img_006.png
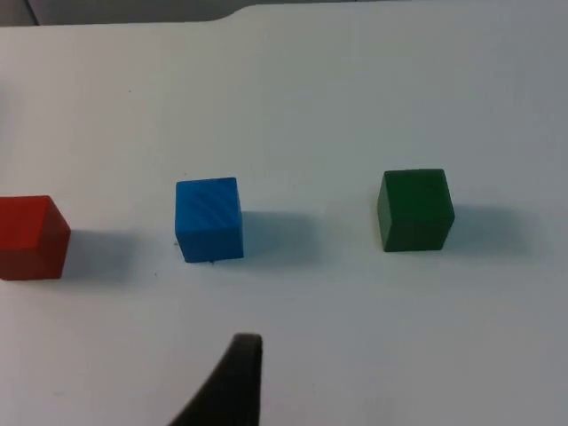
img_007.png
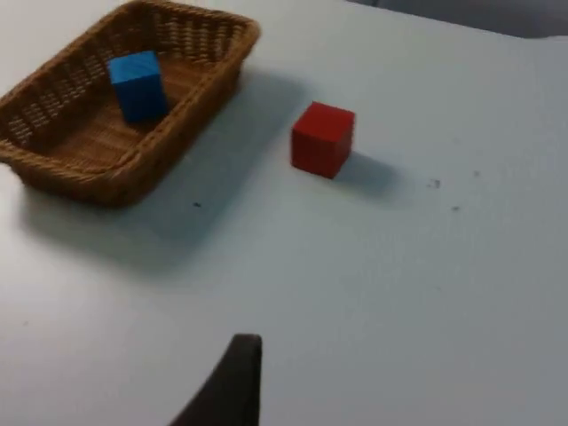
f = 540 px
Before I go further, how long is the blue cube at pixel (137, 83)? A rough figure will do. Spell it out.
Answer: Three inches
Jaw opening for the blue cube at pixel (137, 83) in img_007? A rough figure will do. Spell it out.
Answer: Two inches
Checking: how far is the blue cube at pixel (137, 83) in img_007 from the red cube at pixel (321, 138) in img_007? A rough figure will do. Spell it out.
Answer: Eight inches
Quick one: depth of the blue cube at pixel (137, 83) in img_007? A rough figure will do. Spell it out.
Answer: Twenty-three inches
